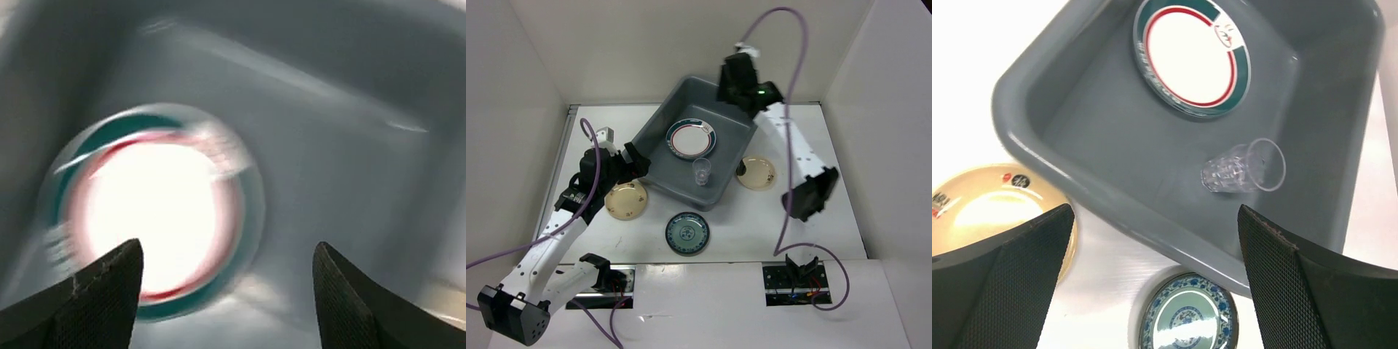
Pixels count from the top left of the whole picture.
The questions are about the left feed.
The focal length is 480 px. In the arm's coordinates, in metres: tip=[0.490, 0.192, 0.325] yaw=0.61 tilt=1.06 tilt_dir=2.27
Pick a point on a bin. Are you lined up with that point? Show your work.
Bin: pixel (394, 145)
Going straight down, the gripper lands at: (296, 269)
Offset right in the image: about 0.095 m
Offset up in the image: about 0.114 m
Image right, in the arm's axes = (cos(yaw), sin(yaw)) = (cos(0.61), sin(0.61)) = (0.820, 0.573)
Image up, in the arm's axes = (-sin(yaw), cos(yaw)) = (-0.573, 0.820)
Move = offset right * image right + offset up * image up = 0.095 * (0.820, 0.573) + 0.114 * (-0.573, 0.820) = (0.013, 0.148) m
Goal = tip + move = (0.490, 0.192) + (0.013, 0.148) = (0.503, 0.340) m
Length of the move = sqrt(0.013^2 + 0.148^2) = 0.149 m
Lined up (within 0.02 m)? 0.149 >= 0.02, so no
